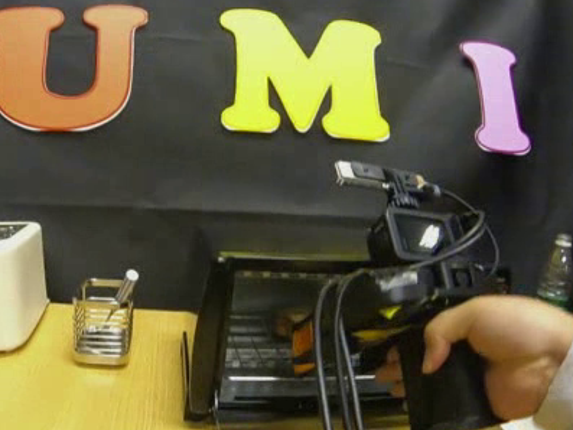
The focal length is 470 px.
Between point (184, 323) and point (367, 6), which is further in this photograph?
point (367, 6)

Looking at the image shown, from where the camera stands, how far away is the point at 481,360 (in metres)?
0.260

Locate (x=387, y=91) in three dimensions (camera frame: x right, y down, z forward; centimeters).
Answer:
(22.2, -28.2, 90.9)

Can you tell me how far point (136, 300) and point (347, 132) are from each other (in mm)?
538

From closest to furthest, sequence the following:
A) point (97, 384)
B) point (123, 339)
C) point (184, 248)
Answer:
point (97, 384) → point (123, 339) → point (184, 248)

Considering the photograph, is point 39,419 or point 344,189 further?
point 344,189

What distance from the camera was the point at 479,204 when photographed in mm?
935

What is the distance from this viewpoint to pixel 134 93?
2.548 ft

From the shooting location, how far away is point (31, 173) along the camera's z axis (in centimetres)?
71.8

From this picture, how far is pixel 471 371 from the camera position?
0.257 meters

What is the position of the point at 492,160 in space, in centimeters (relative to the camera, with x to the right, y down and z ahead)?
(46.4, -13.9, 94.0)

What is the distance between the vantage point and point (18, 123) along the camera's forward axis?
70.9cm

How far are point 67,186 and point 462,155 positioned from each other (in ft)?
2.576

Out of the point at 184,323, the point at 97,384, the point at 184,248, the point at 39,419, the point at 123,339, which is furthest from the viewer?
the point at 184,248

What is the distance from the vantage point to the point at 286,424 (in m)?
0.423

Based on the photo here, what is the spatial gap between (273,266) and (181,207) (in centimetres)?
45.0

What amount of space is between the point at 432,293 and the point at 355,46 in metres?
0.764

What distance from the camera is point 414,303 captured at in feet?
0.899

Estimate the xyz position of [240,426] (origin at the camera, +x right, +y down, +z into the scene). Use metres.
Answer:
(-0.033, 0.233, 0.410)

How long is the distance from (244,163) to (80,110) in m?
0.317

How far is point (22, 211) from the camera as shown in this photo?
2.336ft

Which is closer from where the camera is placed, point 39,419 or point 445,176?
point 39,419

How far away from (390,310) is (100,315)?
0.371 meters
